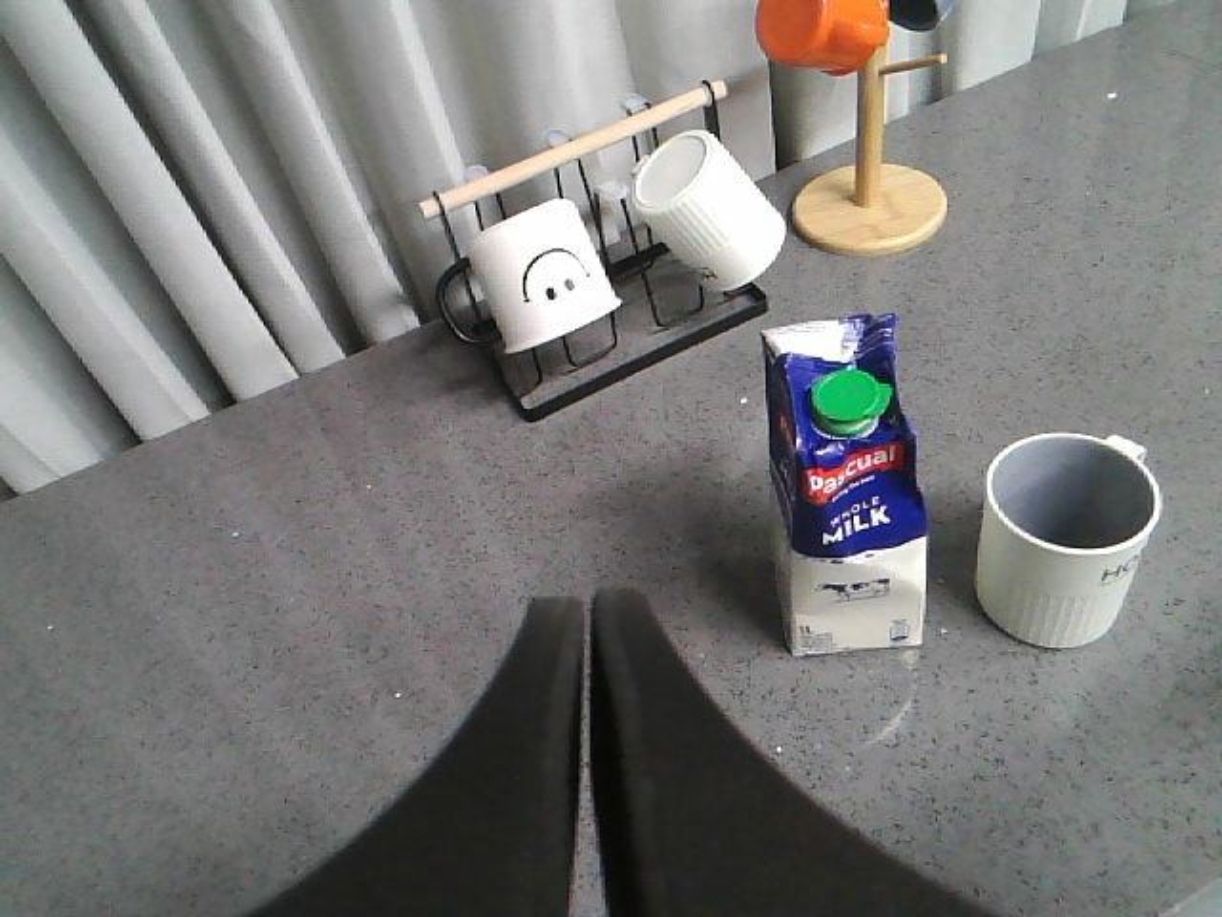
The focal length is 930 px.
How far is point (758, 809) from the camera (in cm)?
7.0
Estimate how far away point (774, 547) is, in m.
0.577
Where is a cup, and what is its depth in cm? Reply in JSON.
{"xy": [1072, 497], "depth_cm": 54.4}
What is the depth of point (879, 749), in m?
0.520
